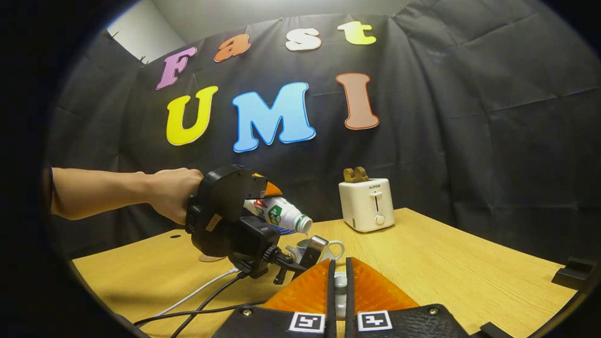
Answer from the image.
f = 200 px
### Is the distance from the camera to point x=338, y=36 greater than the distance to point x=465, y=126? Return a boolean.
True

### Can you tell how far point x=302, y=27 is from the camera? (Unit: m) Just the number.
0.94

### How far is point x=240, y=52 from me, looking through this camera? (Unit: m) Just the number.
0.93

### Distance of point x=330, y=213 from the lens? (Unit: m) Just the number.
0.80

